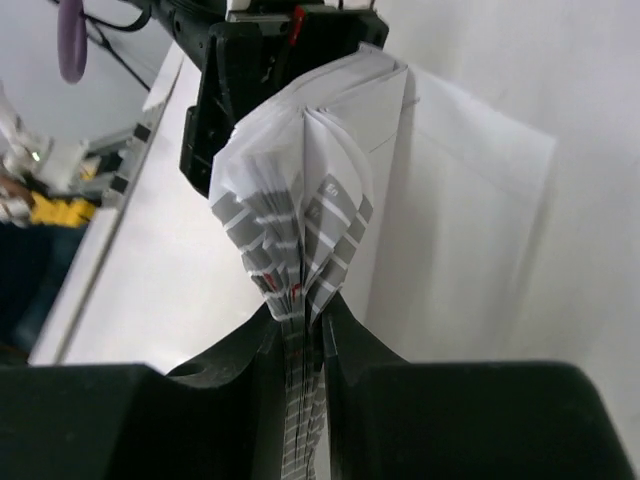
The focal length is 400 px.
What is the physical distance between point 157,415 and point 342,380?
0.018 m

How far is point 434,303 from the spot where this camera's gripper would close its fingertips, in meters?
0.151

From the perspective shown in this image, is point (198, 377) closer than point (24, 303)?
Yes

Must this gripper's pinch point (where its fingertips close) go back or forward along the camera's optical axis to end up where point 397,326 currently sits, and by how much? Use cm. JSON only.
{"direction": "forward", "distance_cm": 13.5}

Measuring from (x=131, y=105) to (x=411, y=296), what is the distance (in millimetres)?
1493

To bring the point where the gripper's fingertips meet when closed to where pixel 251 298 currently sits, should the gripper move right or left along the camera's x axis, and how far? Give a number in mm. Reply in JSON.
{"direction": "left", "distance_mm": 65}

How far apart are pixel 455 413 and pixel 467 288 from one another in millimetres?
247

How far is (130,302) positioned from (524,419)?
607 millimetres

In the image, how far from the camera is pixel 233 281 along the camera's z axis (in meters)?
0.422

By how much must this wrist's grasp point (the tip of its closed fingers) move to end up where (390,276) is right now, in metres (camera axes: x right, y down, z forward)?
(0.058, 0.007, 0.154)

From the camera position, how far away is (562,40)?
28.1cm

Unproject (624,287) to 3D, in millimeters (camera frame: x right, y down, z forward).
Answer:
(161, 24, 208)

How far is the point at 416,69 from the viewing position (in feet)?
1.191

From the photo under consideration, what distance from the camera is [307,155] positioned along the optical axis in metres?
0.115

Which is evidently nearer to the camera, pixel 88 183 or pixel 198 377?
pixel 198 377

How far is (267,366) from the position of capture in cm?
8.0

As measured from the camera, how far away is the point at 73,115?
1.398 meters

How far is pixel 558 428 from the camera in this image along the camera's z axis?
0.099ft

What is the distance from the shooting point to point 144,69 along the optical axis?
4.392ft

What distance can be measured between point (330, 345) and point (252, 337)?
1.9 centimetres

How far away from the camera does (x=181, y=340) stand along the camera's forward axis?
1.458 feet

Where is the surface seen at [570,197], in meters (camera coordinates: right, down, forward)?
(0.153, -0.028, 0.241)

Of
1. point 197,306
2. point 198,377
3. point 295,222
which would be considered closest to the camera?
point 198,377

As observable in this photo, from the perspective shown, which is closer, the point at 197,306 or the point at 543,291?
the point at 543,291

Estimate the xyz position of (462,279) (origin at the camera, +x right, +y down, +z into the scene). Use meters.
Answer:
(0.095, 0.025, 0.267)

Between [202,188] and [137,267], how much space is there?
41.0cm

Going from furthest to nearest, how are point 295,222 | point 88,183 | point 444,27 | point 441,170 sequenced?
point 88,183 → point 444,27 → point 441,170 → point 295,222
